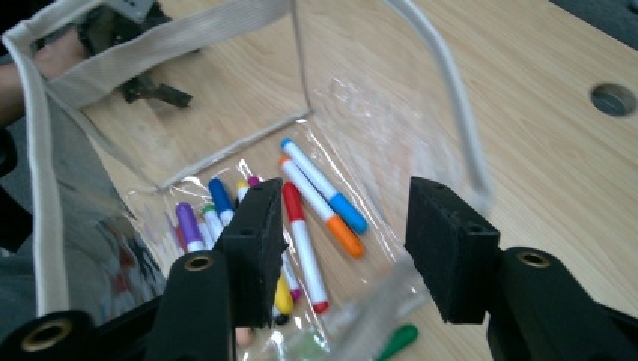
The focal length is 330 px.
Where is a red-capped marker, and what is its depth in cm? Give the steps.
Position in the image: (318, 295)
Endpoints: (287, 182), (322, 311)
Size in the image = sqrt((322 - 287)**2 + (311 - 182)**2) = 134 px
True size ~ 13.1 cm
Distance = focal length * true size / size in the image = 330 * 13.1 / 134 = 32.3 cm
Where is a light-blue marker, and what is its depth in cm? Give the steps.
Position in the image: (339, 203)
Endpoints: (281, 142), (365, 231)
Size in the image = sqrt((365 - 281)**2 + (231 - 142)**2) = 122 px
True size ~ 13.4 cm
Distance = focal length * true size / size in the image = 330 * 13.4 / 122 = 36.2 cm
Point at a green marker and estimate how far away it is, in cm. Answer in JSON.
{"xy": [407, 334], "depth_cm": 28.0}
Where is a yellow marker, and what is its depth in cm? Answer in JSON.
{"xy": [285, 304], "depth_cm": 29.0}
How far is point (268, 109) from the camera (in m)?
0.405
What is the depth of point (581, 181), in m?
0.341
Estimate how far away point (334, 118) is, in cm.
39.3
